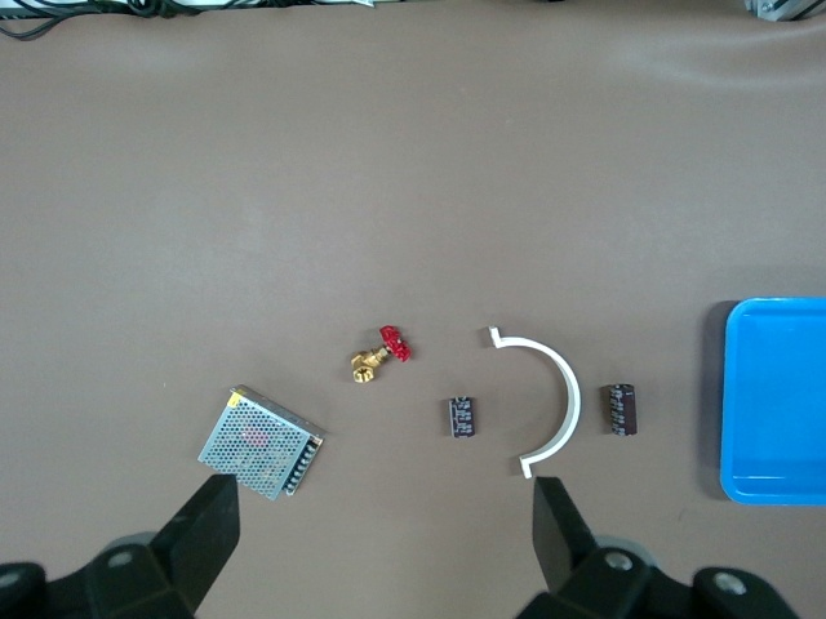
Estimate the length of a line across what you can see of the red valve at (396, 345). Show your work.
Actual size: about 4.8 cm
Edges: (385, 327), (405, 359)
Size in the image = sqrt((405 - 385)^2 + (359 - 327)^2) = 38 px
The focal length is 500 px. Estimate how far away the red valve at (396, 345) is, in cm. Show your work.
Depth = focal length * actual size / size in the image = 500 * 4.8 / 38 = 63.2 cm
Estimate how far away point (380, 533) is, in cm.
66.3
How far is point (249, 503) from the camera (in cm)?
66.0
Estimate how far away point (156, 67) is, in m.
0.633
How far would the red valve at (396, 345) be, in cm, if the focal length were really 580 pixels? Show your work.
Depth = focal length * actual size / size in the image = 580 * 4.8 / 38 = 73.3 cm
